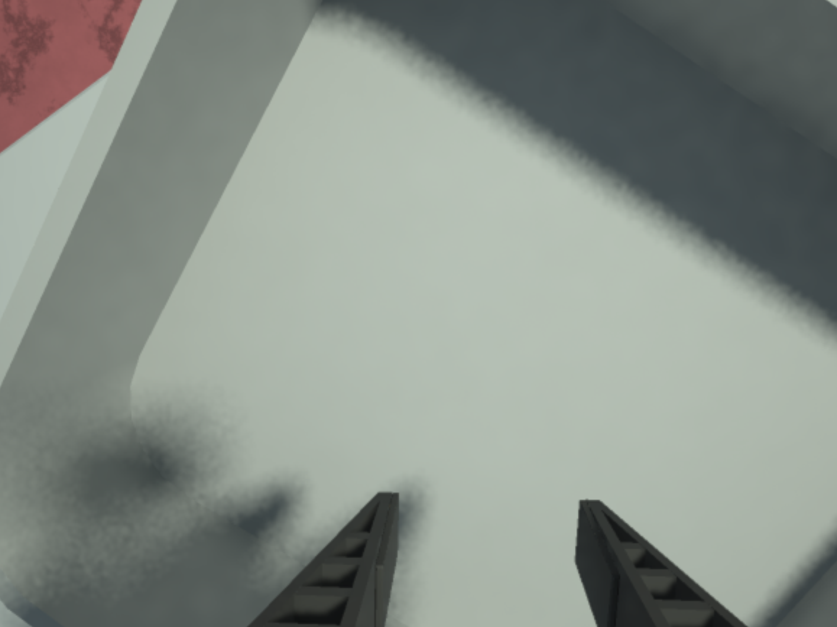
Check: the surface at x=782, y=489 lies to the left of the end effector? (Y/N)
N
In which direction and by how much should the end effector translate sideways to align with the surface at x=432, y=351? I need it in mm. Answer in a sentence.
The lateral offset of the surface at x=432, y=351 from the gripper fingertips is 17 mm to the left.
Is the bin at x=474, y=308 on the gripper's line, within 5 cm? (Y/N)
Y
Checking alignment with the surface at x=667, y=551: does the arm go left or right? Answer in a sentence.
The lateral correction needed for the surface at x=667, y=551 is to the right.
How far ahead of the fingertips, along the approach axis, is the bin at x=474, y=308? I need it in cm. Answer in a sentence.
Counting only the direction the gripper points, the bin at x=474, y=308 is ahead of the jaw tips by 9.4 cm.
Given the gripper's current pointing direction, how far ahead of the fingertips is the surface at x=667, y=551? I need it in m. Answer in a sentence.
The fingertips would draw even with the surface at x=667, y=551 after a forward move of 0.094 m.
